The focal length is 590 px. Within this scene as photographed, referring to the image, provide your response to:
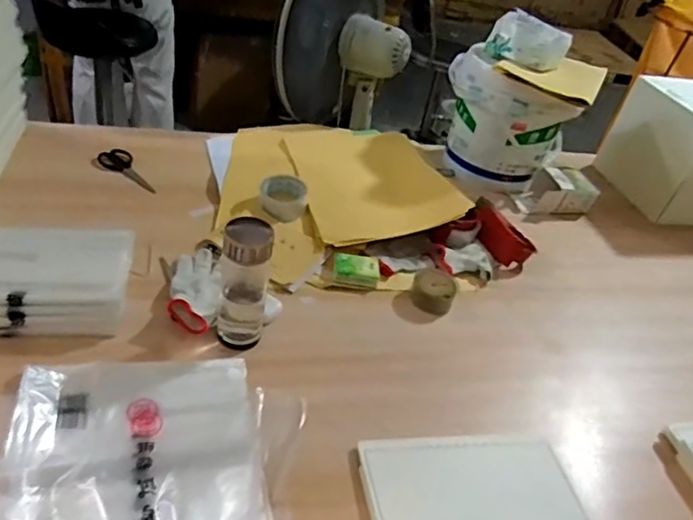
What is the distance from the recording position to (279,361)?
833 mm

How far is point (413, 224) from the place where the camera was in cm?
106.2

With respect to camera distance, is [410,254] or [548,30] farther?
[548,30]

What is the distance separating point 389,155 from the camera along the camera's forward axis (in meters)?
1.268

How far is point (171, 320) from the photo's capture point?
0.853 metres

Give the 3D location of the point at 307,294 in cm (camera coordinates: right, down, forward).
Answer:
(-6.3, 5.6, 95.4)

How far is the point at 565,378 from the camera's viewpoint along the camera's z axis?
2.983 feet

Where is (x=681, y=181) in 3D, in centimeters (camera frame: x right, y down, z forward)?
(68.2, -16.0, 125.4)

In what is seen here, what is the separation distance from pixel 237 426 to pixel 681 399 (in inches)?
25.62

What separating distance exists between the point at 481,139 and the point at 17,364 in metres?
0.953

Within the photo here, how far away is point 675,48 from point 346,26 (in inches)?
48.45

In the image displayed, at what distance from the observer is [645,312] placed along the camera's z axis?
1054mm

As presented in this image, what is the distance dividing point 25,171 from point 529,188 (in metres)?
1.017

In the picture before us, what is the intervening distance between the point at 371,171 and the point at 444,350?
44.7 cm

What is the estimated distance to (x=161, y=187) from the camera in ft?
3.683

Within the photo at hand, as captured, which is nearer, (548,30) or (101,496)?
(101,496)

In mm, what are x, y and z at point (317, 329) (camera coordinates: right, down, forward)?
(-45, 106, 901)

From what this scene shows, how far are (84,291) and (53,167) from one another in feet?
1.331

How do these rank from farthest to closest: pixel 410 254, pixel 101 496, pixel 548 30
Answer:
pixel 548 30
pixel 410 254
pixel 101 496

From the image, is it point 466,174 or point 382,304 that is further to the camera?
point 466,174

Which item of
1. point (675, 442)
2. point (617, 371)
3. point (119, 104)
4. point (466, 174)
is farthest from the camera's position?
point (119, 104)

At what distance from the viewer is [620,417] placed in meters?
0.867

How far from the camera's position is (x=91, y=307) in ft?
2.620
